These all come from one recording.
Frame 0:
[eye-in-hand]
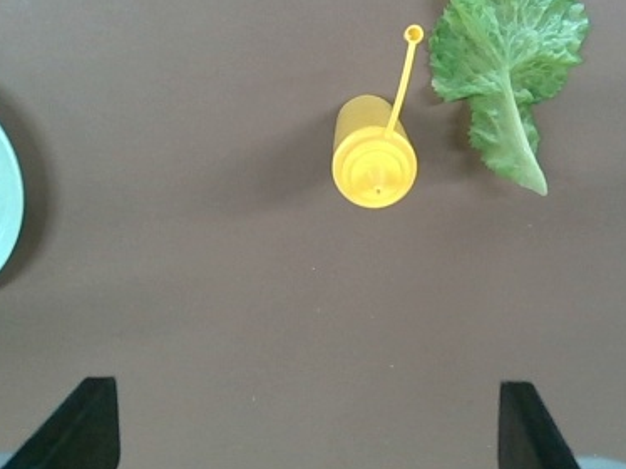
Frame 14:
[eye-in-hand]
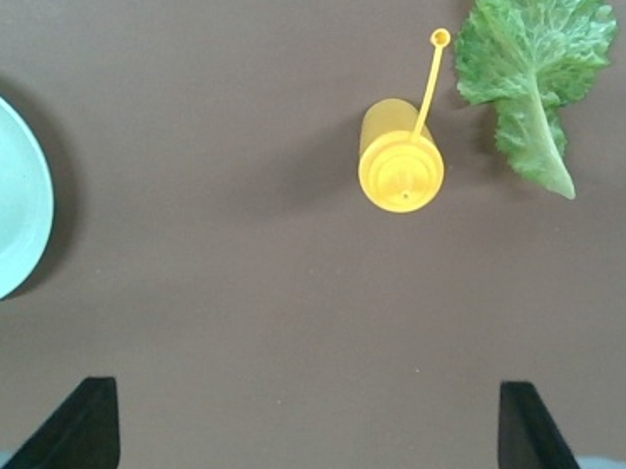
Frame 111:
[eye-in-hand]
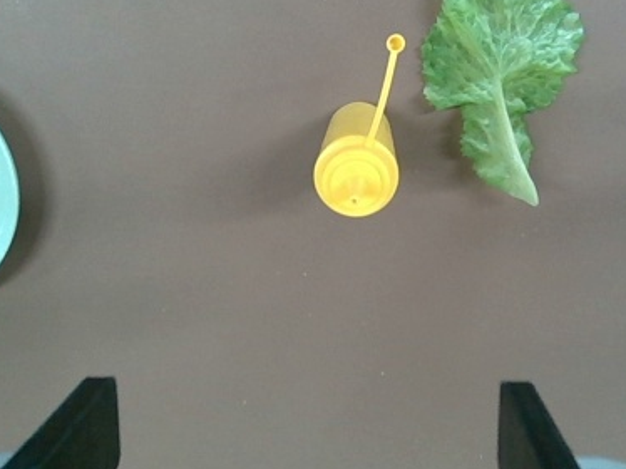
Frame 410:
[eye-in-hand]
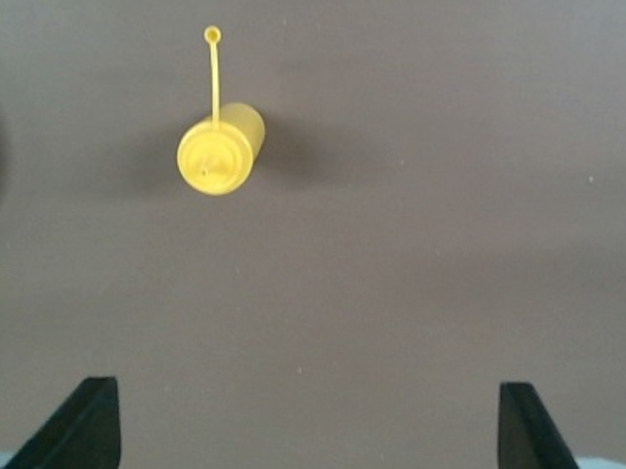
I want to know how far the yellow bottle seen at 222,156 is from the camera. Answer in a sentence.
The camera is 40.0 cm from the yellow bottle seen at 222,156.
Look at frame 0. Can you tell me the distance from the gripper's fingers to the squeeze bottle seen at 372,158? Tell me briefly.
Around 19.8 cm to the squeeze bottle seen at 372,158.
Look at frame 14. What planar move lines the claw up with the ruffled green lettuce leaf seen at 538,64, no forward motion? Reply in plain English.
14.4 cm to the right and 9.3 cm up in the gripper frame.
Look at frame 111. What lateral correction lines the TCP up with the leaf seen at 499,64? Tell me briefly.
I'd say 11.6 cm to the right.
